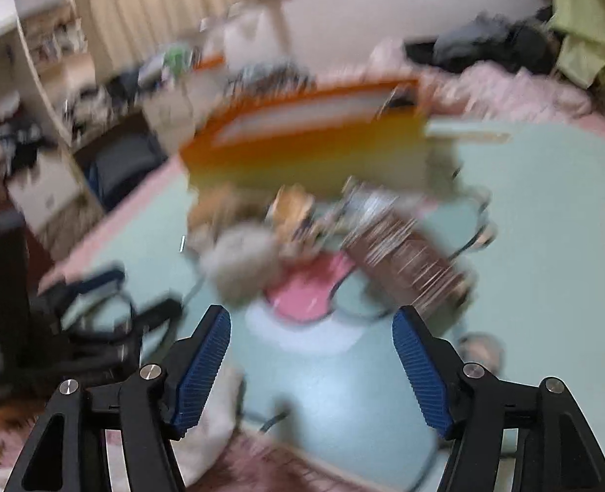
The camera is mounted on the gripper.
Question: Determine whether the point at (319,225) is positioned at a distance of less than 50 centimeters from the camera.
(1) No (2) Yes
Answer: 2

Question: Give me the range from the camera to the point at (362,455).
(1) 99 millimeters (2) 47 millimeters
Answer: 1

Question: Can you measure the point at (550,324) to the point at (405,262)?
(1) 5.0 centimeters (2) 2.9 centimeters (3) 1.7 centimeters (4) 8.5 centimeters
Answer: 4

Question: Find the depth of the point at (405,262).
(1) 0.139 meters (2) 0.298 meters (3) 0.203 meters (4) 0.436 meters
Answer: 1

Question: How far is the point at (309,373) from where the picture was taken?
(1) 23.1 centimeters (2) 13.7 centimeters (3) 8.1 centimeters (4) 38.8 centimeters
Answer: 2

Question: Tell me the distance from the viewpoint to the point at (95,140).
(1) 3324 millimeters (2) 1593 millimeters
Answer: 2

